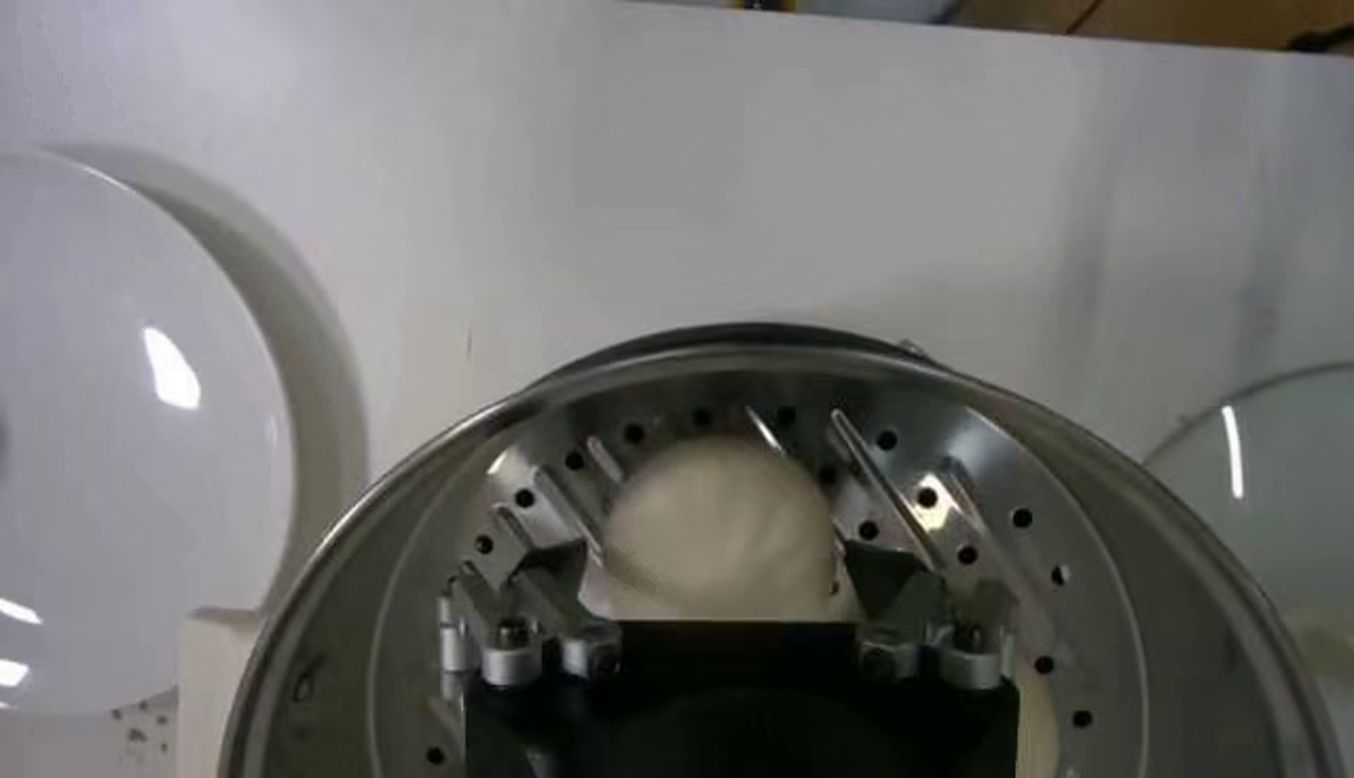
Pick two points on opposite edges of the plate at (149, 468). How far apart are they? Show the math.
True span ~ 29.3 cm
Edges: (147, 201), (147, 696)
Span in the image = 696 - 201 = 495 px
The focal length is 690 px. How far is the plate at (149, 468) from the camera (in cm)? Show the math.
Distance = focal length * true span / span in the image = 690 * 29.3 / 495 = 40.8 cm
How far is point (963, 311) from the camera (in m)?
0.373
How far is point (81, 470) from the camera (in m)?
0.405
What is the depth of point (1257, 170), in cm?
35.9
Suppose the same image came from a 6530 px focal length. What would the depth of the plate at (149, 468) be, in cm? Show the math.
Distance = focal length * true span / span in the image = 6530 * 29.3 / 495 = 386.5 cm
